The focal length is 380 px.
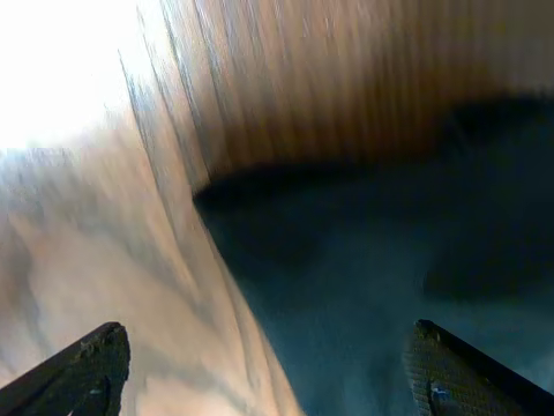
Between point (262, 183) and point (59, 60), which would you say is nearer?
point (59, 60)

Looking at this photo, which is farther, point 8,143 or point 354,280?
point 354,280

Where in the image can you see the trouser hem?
(404,290)

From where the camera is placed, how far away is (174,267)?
12.9 centimetres

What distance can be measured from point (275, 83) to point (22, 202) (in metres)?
0.083

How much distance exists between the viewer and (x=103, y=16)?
0.087 metres

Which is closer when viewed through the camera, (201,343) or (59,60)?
(59,60)

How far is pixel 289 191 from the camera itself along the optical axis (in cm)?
11.5

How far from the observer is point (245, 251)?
125mm

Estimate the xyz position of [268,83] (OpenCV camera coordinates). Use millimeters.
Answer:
(-2, -33, 100)

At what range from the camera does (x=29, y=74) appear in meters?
0.092

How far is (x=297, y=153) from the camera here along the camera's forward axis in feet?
0.364

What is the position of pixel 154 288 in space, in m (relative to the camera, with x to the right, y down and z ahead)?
(-0.044, 0.029, 0.133)

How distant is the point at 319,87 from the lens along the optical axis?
10.2cm

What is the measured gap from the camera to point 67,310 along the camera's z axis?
0.439ft

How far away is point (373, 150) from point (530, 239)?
68mm

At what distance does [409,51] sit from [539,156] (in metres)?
0.055
